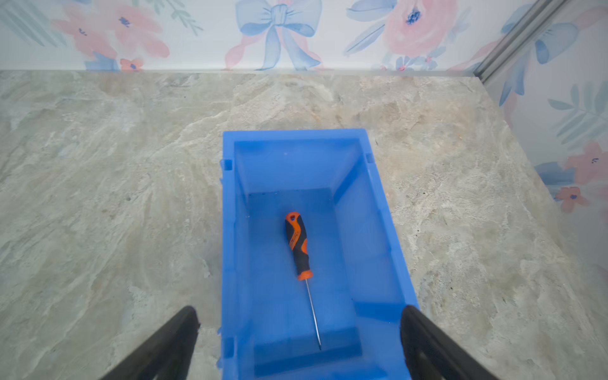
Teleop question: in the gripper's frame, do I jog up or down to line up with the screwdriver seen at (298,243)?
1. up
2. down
2
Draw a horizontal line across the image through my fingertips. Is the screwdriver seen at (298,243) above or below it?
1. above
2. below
1
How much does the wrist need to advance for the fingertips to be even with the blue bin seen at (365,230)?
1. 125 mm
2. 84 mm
1
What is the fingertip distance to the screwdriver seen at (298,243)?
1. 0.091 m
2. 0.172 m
2
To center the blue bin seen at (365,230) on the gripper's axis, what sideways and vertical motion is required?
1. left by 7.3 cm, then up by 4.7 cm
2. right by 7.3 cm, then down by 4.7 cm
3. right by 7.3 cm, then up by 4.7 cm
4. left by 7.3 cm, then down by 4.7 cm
2
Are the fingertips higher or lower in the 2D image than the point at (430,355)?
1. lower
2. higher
2
